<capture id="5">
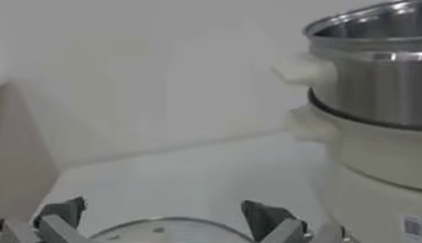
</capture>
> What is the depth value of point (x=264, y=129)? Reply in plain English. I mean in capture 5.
It's about 78 cm away.
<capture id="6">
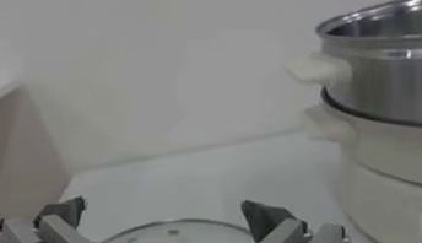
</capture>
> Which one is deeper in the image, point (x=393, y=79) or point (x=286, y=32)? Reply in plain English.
My answer is point (x=286, y=32).
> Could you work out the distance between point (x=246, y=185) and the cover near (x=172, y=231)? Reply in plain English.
Straight line: 14 cm.
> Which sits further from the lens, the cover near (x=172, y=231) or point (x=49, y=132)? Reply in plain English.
Point (x=49, y=132) is farther.
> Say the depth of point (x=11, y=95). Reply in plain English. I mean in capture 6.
73 cm, roughly.
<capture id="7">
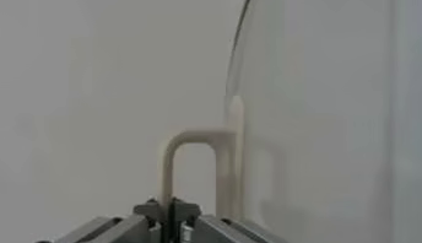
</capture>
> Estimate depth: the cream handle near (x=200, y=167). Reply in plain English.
Around 61 cm.
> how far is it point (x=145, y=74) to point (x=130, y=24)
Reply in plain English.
I'd say 8 cm.
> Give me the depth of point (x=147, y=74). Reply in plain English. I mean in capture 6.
It's 73 cm away.
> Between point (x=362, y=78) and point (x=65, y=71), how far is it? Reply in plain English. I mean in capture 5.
It comes to 54 cm.
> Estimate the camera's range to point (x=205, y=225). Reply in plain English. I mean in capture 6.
I'd estimate 54 cm.
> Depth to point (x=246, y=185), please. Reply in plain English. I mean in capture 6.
I'd estimate 62 cm.
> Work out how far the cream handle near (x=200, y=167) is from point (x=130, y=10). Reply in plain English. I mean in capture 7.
My estimate is 26 cm.
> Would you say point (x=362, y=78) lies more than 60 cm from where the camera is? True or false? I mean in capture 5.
False
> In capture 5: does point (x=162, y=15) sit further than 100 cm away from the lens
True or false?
False
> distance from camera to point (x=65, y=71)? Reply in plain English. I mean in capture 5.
Estimated at 72 cm.
